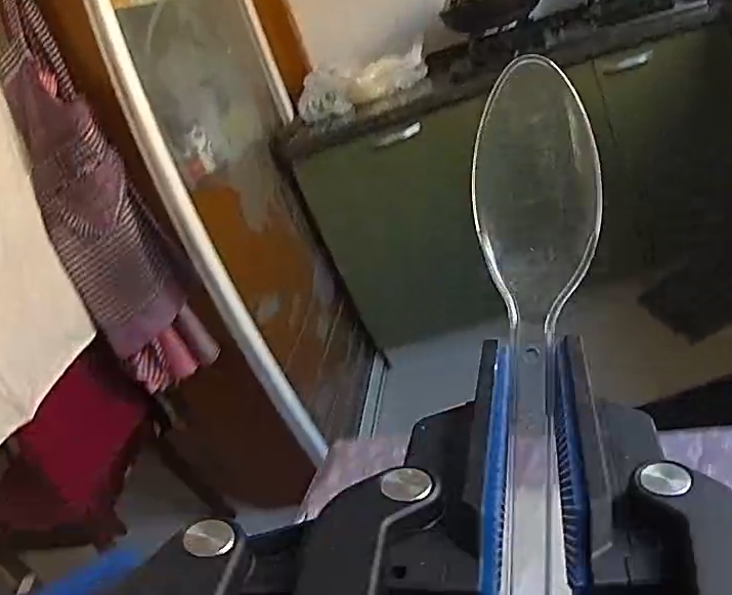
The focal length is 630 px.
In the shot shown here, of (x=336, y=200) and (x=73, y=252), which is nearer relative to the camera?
(x=73, y=252)

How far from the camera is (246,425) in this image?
1.525 meters

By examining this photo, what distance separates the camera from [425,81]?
176.2cm

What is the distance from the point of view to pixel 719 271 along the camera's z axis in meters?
1.658

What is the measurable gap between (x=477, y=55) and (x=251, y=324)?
40.51 inches

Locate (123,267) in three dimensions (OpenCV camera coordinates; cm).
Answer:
(-51.4, -4.7, 125.9)

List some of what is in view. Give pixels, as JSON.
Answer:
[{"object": "clear plastic spoon", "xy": [535, 190]}]

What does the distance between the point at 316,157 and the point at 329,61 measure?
557 mm

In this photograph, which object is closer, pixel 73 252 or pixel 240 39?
pixel 73 252

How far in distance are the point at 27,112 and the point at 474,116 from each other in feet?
3.661

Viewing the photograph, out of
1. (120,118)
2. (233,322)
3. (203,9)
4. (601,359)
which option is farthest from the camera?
(601,359)

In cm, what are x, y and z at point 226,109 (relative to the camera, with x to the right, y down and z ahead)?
(-36.9, -46.0, 153.3)

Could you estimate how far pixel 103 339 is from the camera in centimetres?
145.2

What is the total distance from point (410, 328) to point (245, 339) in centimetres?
76.0

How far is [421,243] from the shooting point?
5.958 ft

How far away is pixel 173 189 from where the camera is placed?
47.05 inches

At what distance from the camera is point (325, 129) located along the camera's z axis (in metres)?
1.732

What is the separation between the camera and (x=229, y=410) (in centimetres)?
151.5
